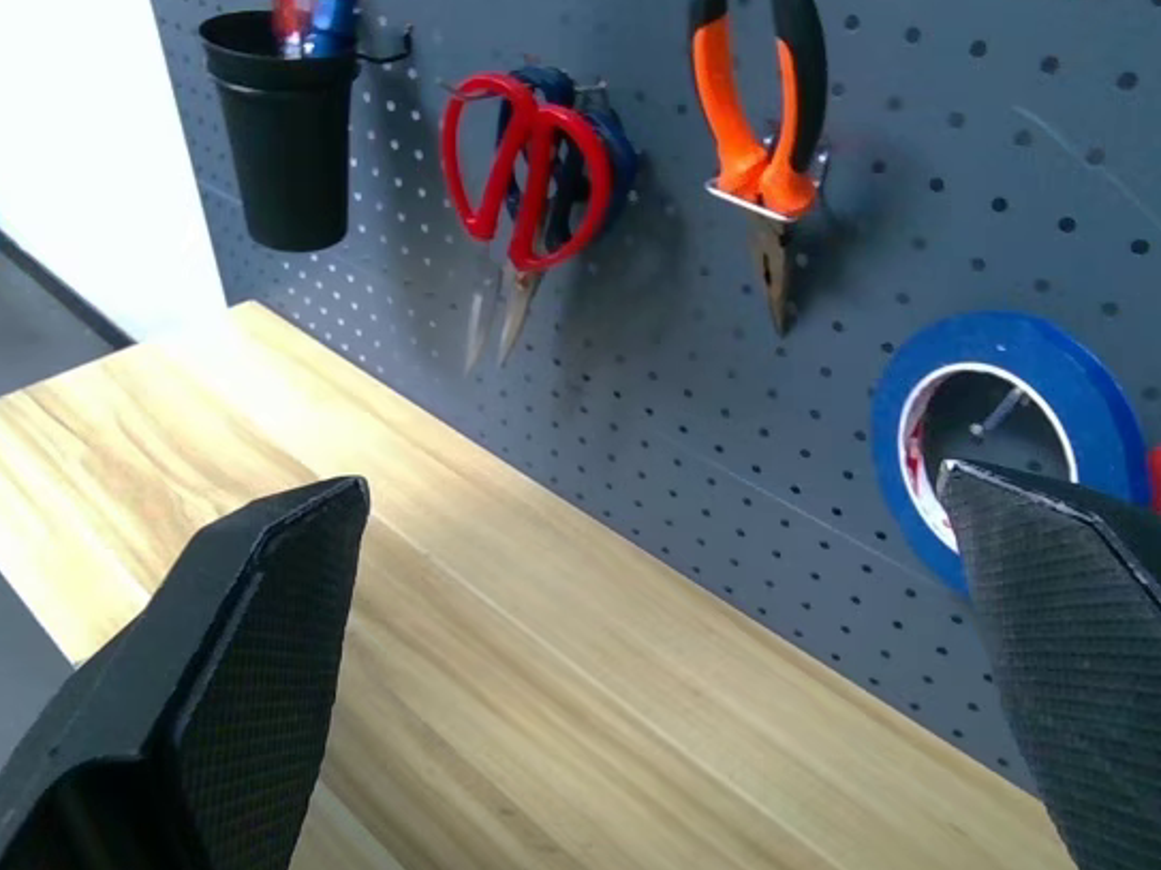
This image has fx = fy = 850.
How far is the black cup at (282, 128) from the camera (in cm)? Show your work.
Physical size ≈ 6.5 cm
Edge pixels: (232, 141), (347, 113)
Apparent size = sqrt((347 - 232)^2 + (141 - 113)^2) = 118 px
Depth = focal length * physical size / apparent size = 850 * 6.5 / 118 = 46.8 cm
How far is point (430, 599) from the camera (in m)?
0.52
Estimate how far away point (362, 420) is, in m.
0.65
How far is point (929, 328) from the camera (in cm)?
32.0
